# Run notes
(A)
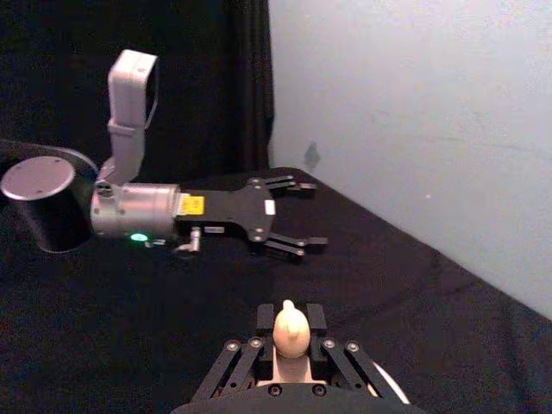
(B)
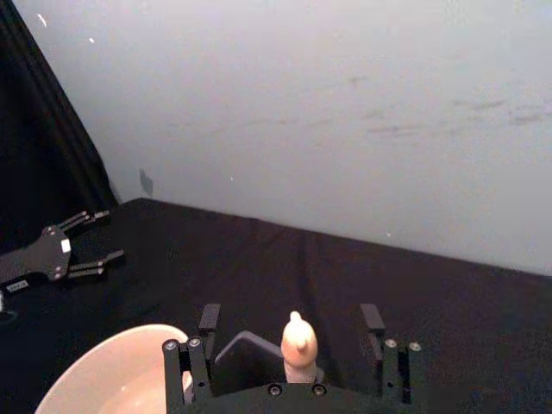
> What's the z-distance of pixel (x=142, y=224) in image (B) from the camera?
73.3 centimetres or so.
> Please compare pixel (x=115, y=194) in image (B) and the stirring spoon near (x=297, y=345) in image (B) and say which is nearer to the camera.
The stirring spoon near (x=297, y=345) in image (B) is nearer the lens.
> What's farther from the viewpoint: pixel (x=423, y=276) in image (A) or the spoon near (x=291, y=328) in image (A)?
My answer is pixel (x=423, y=276) in image (A).
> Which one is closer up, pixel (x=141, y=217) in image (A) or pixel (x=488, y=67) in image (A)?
Pixel (x=141, y=217) in image (A) is closer to the camera.
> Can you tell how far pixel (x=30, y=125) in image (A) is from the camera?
Roughly 75.5 centimetres from the viewpoint.
